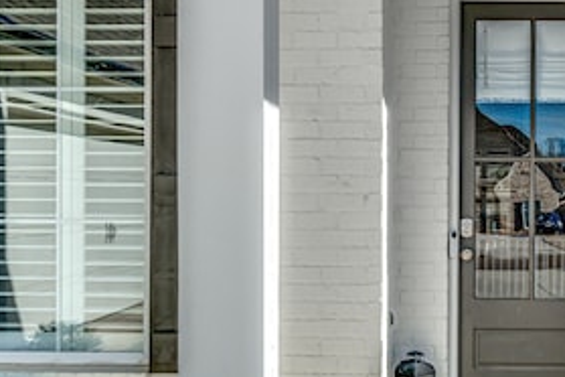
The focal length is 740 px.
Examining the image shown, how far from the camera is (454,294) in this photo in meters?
3.78

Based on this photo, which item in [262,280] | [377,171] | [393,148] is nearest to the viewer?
[262,280]

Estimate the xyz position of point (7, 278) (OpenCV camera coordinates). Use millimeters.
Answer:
(-1168, 389, 3374)

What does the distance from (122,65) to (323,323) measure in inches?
55.0

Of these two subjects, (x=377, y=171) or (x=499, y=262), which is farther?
(x=499, y=262)

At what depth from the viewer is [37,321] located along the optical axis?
3355 millimetres

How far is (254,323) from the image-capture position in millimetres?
1403

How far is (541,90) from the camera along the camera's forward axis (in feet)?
12.3

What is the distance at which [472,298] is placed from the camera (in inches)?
150

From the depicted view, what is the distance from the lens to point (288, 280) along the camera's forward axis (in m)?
3.08

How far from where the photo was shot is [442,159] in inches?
148

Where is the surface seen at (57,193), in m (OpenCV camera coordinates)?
(-0.95, 0.02, 3.33)

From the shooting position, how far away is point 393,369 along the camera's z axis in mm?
3723

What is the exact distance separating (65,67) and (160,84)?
49 cm

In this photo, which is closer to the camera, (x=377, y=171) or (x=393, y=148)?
(x=377, y=171)

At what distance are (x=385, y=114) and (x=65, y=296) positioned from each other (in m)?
1.59

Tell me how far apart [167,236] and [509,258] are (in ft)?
5.92

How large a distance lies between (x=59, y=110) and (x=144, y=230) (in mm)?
631

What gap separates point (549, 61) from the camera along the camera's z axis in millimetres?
3735

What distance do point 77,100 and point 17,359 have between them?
113 centimetres

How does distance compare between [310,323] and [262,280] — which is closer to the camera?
[262,280]

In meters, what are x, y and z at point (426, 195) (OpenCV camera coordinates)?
(0.75, 0.04, 3.77)

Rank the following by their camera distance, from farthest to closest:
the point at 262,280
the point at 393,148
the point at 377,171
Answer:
the point at 393,148 → the point at 377,171 → the point at 262,280
